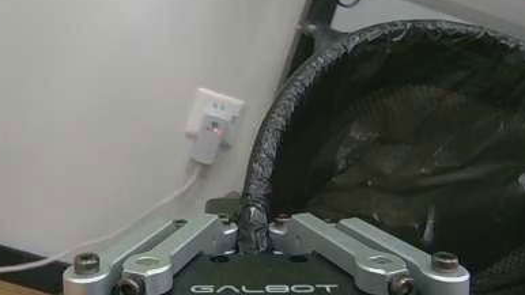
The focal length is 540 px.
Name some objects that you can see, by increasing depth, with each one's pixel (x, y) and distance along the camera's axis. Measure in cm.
1. white plug adapter: [216, 123]; 91.8 cm
2. white wall socket: [206, 99]; 93.8 cm

